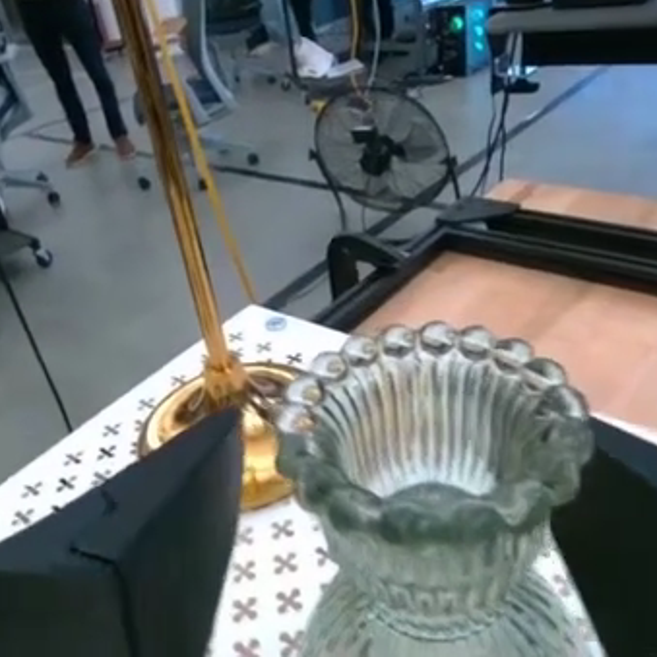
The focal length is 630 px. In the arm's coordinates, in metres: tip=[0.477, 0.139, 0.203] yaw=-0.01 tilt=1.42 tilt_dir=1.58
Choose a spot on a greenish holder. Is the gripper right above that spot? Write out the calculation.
Greenish holder: at (425, 483)
Spot straight below the gripper: (380, 423)
Error right in the image ≈ 0.006 m
Error up in the image ≈ -0.011 m
Image right, in the arm's axes = (cos(yaw), sin(yaw)) = (cos(-0.01), sin(-0.01)) = (1.000, -0.010)
Image up, in the arm's axes = (-sin(yaw), cos(yaw)) = (0.010, 1.000)
Move = error right * image right + error up * image up = 0.006 * (1.000, -0.010) + (-0.011) * (0.010, 1.000) = (0.006, -0.011) m
Goal = tip + move = (0.477, 0.139) + (0.006, -0.011) = (0.483, 0.128) m
Distance to move = sqrt(0.006^2 + (-0.011)^2) = 0.013 m
Lined up (within 0.02 m)? 0.013 < 0.02, so yes
